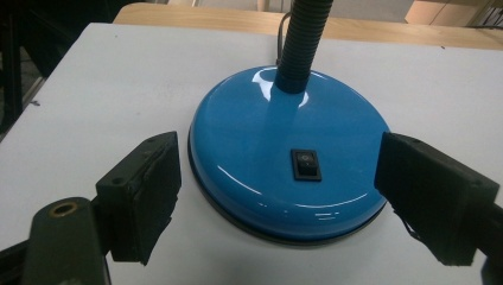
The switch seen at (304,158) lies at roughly 15cm from the camera.
